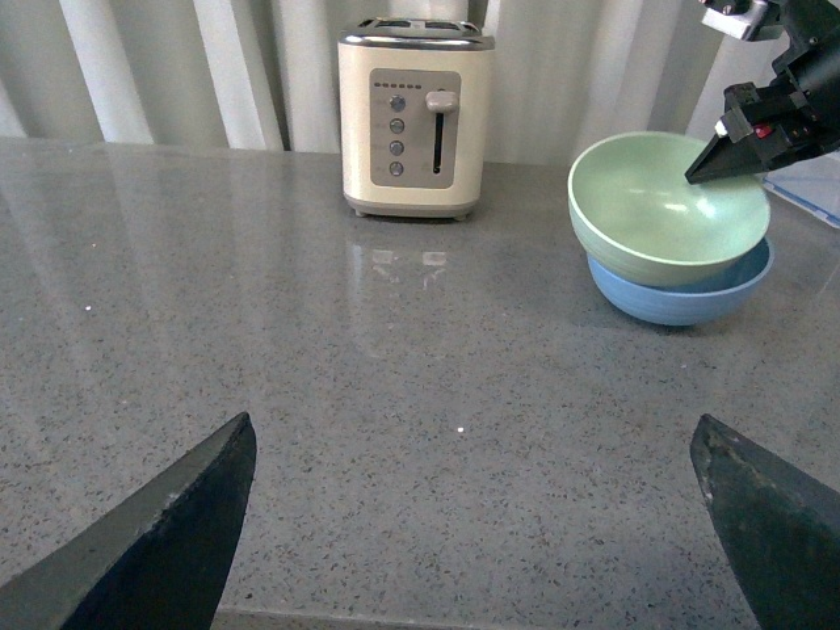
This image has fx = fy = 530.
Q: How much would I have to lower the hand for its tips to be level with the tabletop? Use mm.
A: The tool tip's height over the tabletop is 147 mm.
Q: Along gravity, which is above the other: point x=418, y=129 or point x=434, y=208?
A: The one that's higher is point x=418, y=129.
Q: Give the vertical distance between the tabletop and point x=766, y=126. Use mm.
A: Point x=766, y=126 is 152 mm above the tabletop.
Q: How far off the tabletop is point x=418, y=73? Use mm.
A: Measured up from the tabletop, point x=418, y=73 is at 153 mm.
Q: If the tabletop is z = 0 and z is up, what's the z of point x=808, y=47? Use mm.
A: Point x=808, y=47 is 198 mm above the tabletop.
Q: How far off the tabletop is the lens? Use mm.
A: The lens's height over the tabletop is 219 mm.
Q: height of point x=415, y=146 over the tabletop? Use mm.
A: Relative to the tabletop, the height of point x=415, y=146 is 88 mm.
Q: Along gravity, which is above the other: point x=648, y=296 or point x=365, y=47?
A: The one that's higher is point x=365, y=47.
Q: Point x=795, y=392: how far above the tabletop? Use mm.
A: Measured up from the tabletop, point x=795, y=392 is at 0 mm.
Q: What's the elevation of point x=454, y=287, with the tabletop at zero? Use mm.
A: Relative to the tabletop, the height of point x=454, y=287 is 0 mm.
